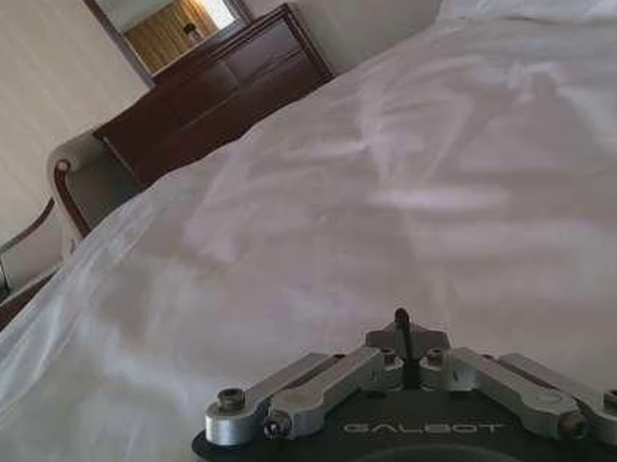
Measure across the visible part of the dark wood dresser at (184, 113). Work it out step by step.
Actual size ≈ 114.6 cm
Opposite edges: (115, 156), (308, 38)
Size in the image = √((308 − 115)² + (156 − 38)²) = 226 px
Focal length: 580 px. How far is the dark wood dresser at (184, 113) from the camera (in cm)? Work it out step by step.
Depth = focal length × actual size ÷ size in the image = 580 × 114.6 ÷ 226 = 294.1 cm
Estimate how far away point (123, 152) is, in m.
2.920
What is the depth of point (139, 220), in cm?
101.7
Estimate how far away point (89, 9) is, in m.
3.069
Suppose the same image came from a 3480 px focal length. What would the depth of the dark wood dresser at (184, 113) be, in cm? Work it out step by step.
Depth = focal length × actual size ÷ size in the image = 3480 × 114.6 ÷ 226 = 1764.6 cm
